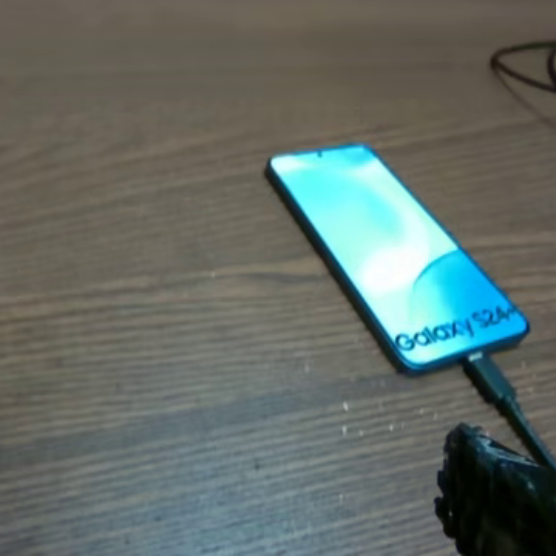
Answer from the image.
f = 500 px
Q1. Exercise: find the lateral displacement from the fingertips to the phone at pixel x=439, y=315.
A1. I'd say 10.6 cm right.

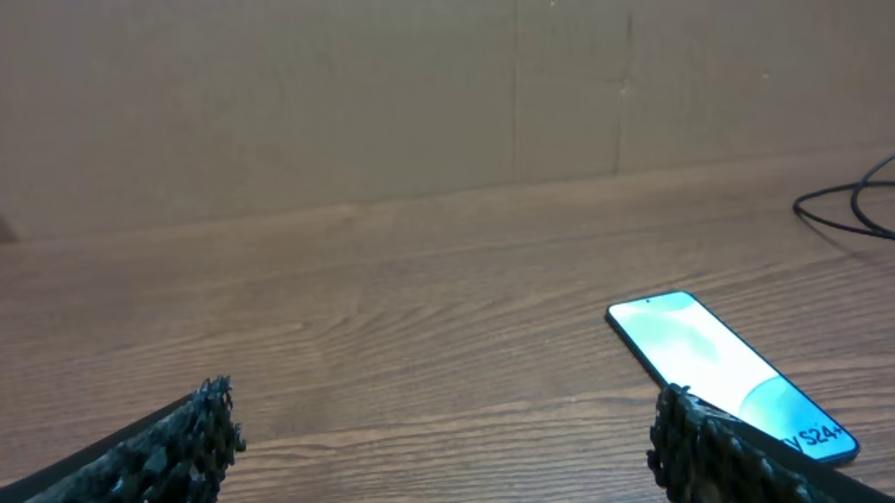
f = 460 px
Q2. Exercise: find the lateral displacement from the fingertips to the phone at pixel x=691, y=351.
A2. I'd say 17.2 cm right.

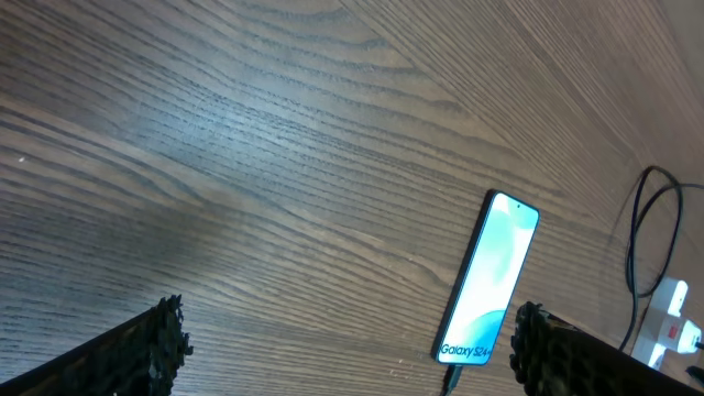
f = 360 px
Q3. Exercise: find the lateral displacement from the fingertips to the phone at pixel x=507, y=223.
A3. I'd say 13.7 cm right.

